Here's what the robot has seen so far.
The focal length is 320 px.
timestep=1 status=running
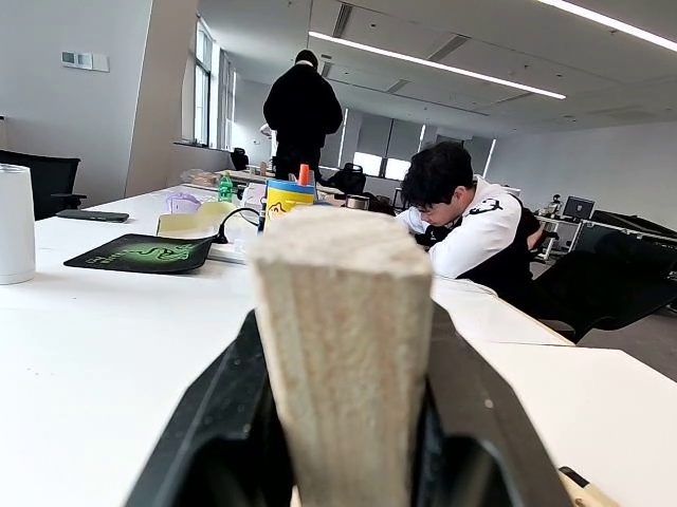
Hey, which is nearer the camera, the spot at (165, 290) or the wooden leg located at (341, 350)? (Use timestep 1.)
The wooden leg located at (341, 350) is closer to the camera.

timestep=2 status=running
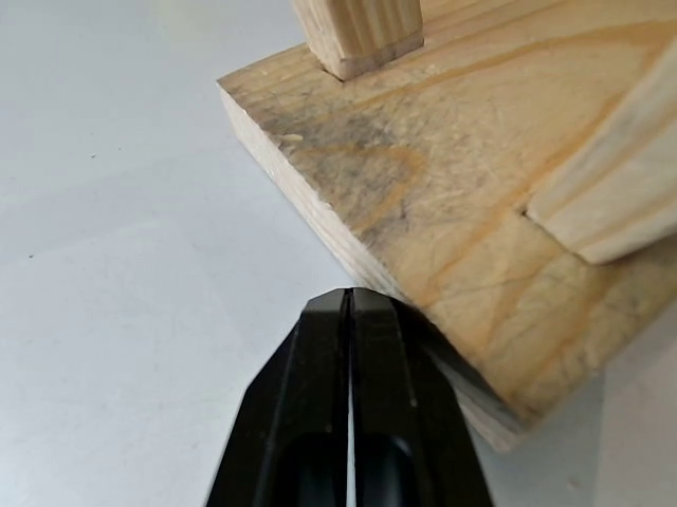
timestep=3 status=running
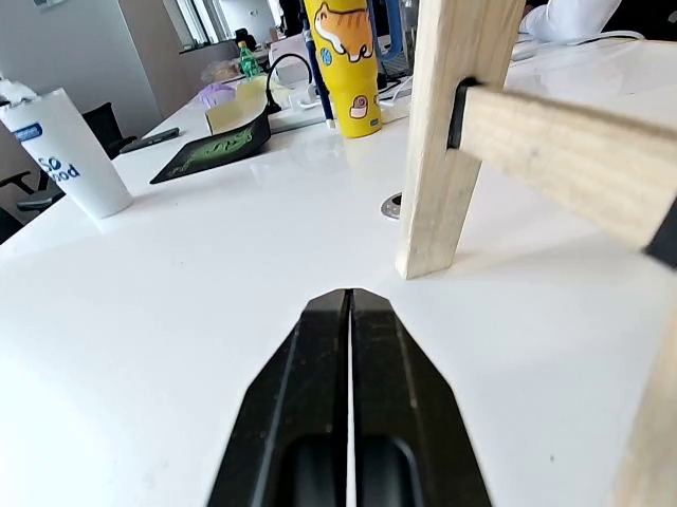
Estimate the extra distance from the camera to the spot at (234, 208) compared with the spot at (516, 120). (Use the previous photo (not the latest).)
Something like 30mm.

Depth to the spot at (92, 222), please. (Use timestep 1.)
Roughly 876mm from the viewpoint.

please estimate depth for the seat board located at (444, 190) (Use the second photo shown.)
Approximately 90mm.

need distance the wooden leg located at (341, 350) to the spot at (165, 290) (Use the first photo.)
It's about 567mm.

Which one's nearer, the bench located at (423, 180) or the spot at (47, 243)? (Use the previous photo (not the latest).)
The bench located at (423, 180) is closer to the camera.

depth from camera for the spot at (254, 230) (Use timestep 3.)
It's about 340mm away.

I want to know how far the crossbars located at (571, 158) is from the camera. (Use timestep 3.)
It's roughly 92mm from the lens.

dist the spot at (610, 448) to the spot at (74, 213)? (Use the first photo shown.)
1236mm or so.

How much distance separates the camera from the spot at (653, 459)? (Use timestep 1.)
It's roughly 312mm from the lens.

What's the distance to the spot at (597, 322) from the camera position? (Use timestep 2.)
70mm, roughly.

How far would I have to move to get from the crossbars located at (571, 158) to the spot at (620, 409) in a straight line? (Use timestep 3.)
The distance is about 109mm.

